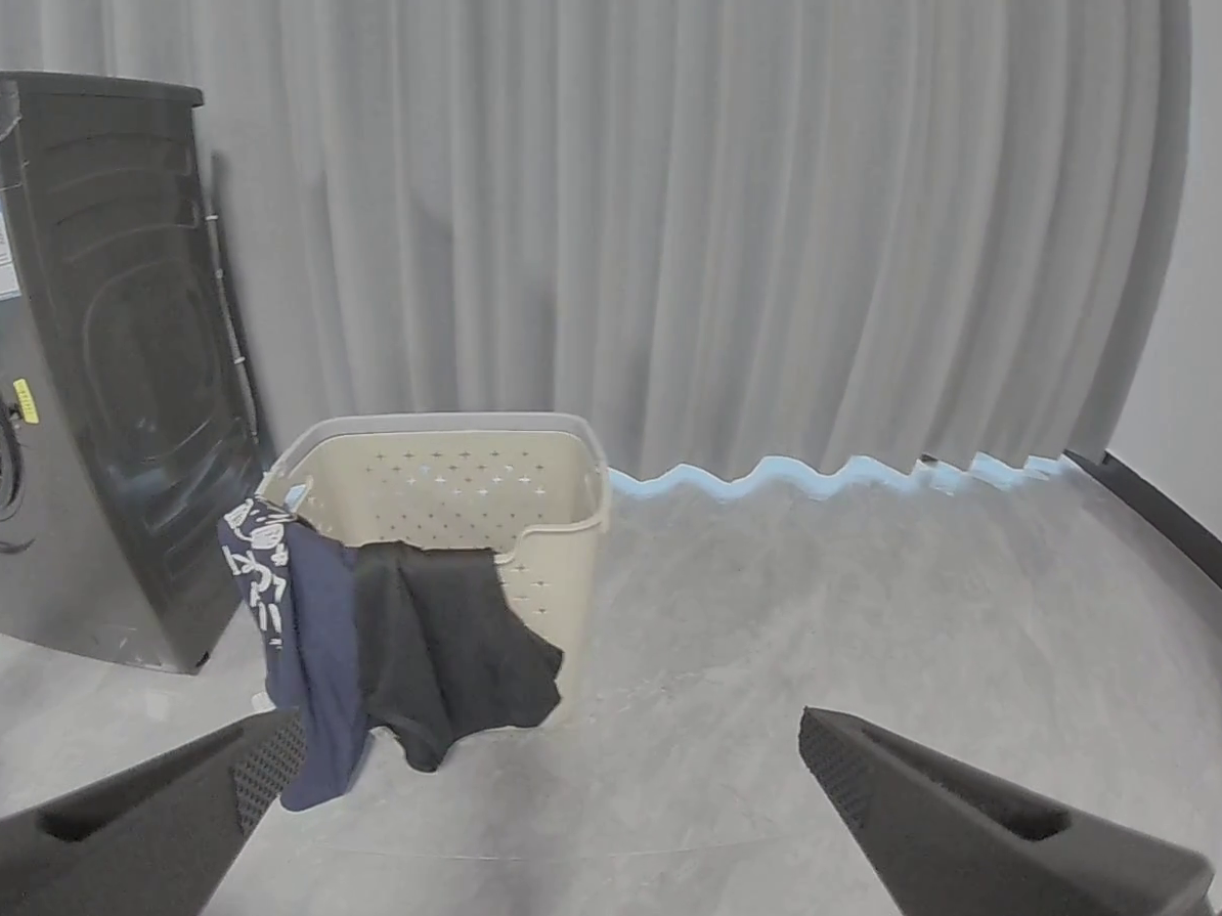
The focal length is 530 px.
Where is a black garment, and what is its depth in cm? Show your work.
Location: (451, 663)
Edge pixels: (358, 660), (551, 645)
Span in the image = √((551 - 358)² + (660 - 645)²) = 194 px
Physical span ≈ 20.2 cm
Depth = focal length × physical span / span in the image = 530 × 20.2 / 194 = 55.2 cm
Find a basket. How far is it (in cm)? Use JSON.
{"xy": [507, 483], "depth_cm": 73.9}
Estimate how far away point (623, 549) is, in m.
0.995
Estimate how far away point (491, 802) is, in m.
0.567
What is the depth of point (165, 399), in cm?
65.9
